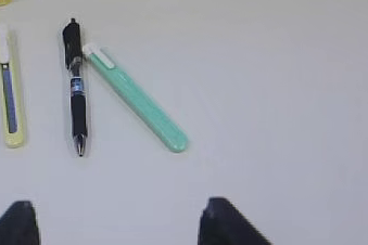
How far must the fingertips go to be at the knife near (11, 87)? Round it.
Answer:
32 cm
